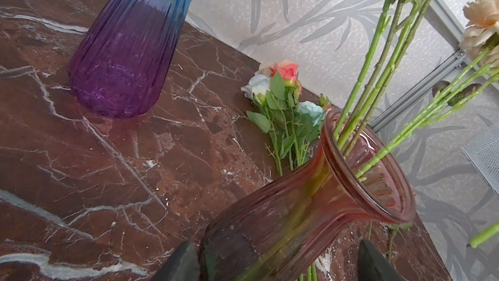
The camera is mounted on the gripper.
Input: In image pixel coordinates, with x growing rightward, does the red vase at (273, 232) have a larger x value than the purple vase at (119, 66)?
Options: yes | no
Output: yes
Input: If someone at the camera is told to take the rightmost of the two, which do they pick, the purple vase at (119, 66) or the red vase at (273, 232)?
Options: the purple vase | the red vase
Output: the red vase
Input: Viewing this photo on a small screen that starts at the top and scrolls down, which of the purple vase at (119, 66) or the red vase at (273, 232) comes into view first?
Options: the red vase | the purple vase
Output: the purple vase
